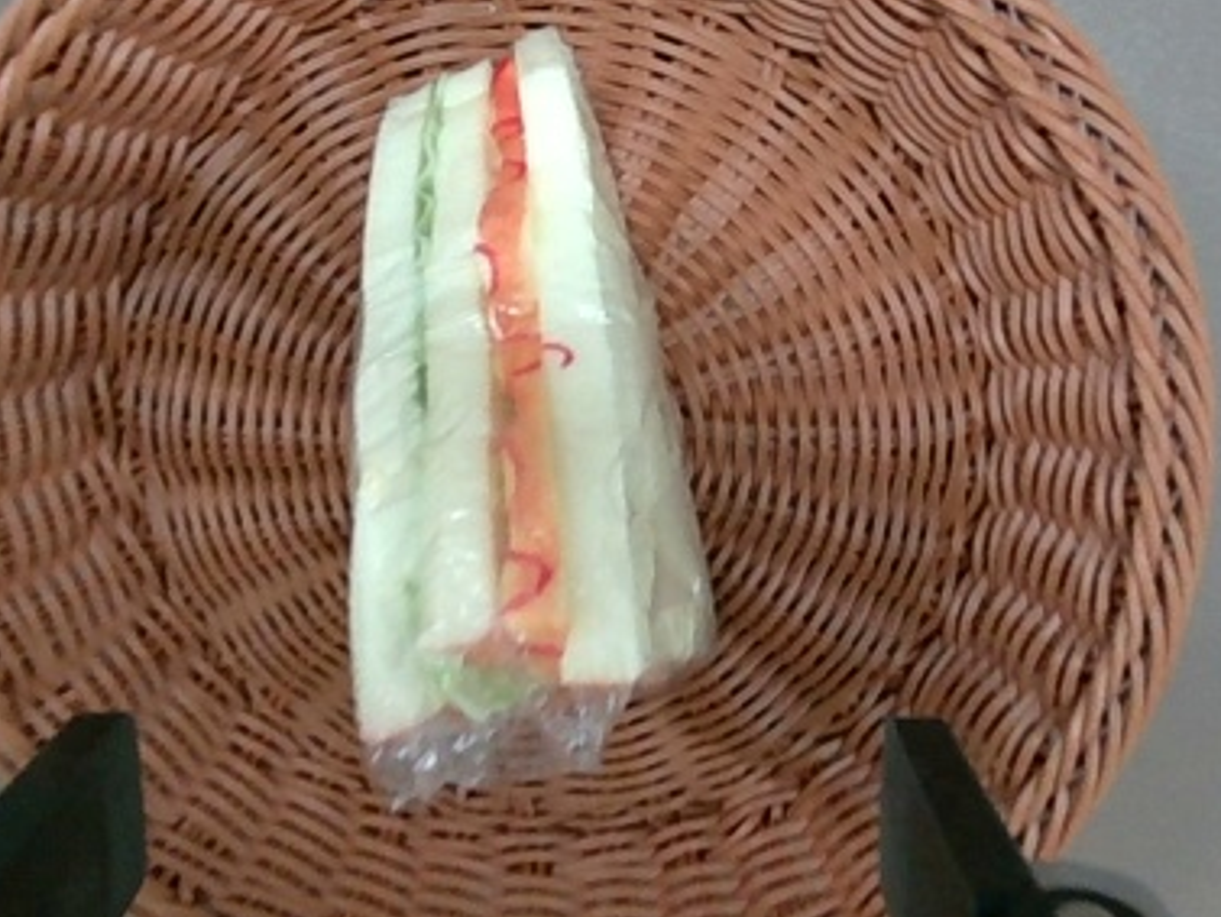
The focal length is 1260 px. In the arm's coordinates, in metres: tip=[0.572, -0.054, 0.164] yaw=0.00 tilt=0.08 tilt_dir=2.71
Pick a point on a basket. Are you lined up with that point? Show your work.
Basket: pixel (911, 244)
Going straight down, the gripper lands at: (556, 625)
Offset right in the image ≈ 0.074 m
Offset up in the image ≈ 0.054 m
Image right, in the arm's axes = (cos(yaw), sin(yaw)) = (cos(0.00), sin(0.00)) = (1.000, 0.000)
Image up, in the arm's axes = (-sin(yaw), cos(yaw)) = (0.000, 1.000)
Move = offset right × image right + offset up × image up = 0.074 × (1.000, 0.000) + 0.054 × (0.000, 1.000) = (0.074, 0.054) m
Target = tip + move = (0.572, -0.054) + (0.074, 0.054) = (0.646, 0.000) m
Length of the move = √(0.074² + 0.054²) = 0.092 m
Lined up (within 0.02 m)? 0.092 ≥ 0.02, so no
